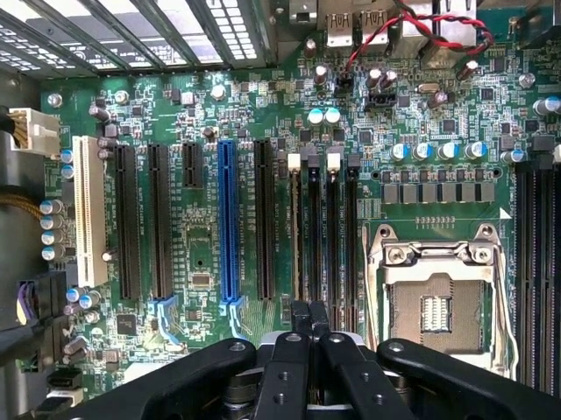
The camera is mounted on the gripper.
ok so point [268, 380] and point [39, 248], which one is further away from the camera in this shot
point [39, 248]

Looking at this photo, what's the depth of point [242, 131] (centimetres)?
19.9cm

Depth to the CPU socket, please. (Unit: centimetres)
19.2cm

